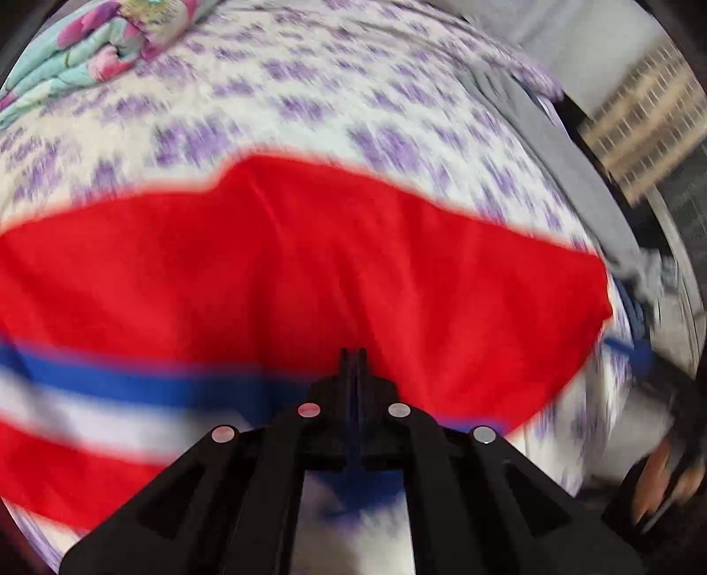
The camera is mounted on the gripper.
Between the surface at 345,370 and the surface at 441,69, which is further from where the shot was taken?
surface at 441,69
Is it the grey cloth located at 553,146 or the surface at 439,254 that's farther from the camera?
grey cloth located at 553,146
Could you tell me how far apart the surface at 295,268 and the grey cloth located at 553,146 really are in mm? Just the number.
553
How far back from the lens is the surface at 515,118 in mm? Just the number.
366
How far does the surface at 295,268 lie from the point of view of this shot in mm? Just the number.
133
Would you say the surface at 184,267 lies more than 200 millimeters from where the camera is? True or false?
False
